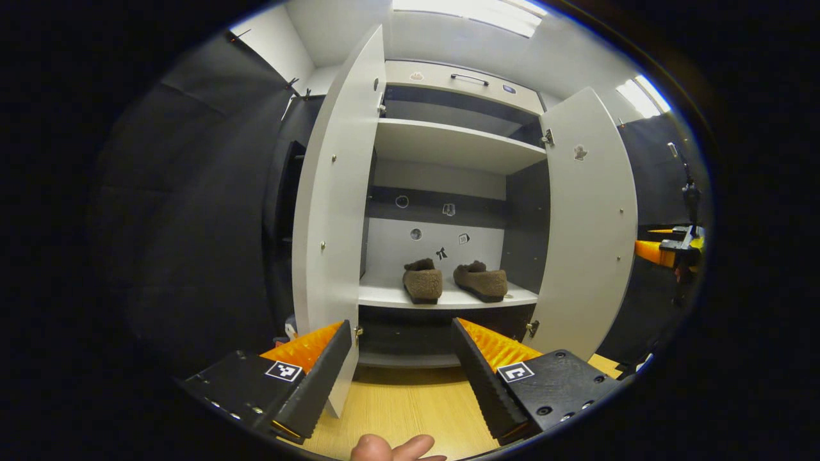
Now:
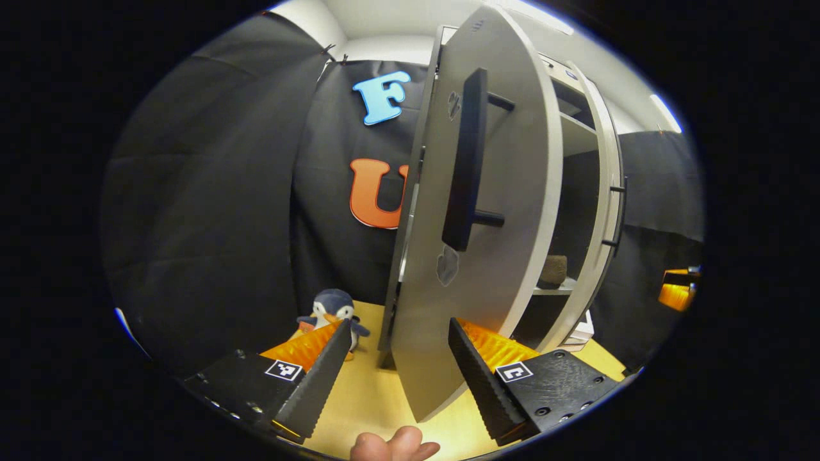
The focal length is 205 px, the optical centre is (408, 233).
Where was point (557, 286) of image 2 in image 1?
[500, 298]
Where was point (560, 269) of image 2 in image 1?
[498, 283]
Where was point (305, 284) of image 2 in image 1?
[280, 309]
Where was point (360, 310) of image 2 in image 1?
hidden
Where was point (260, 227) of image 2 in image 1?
[236, 260]
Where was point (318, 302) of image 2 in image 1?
[288, 324]
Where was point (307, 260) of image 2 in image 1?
[281, 291]
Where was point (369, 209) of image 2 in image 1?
hidden
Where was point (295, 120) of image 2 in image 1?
[263, 159]
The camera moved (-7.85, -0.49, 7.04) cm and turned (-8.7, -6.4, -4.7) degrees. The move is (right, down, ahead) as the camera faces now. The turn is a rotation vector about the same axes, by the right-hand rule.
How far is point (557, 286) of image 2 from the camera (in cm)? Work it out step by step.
In image 1: (500, 298)
Lens distortion: too large to triangulate
Estimated depth ≈ 35.8 cm
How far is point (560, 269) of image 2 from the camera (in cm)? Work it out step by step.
In image 1: (498, 283)
Lens distortion: too large to triangulate
Estimated depth ≈ 34.1 cm
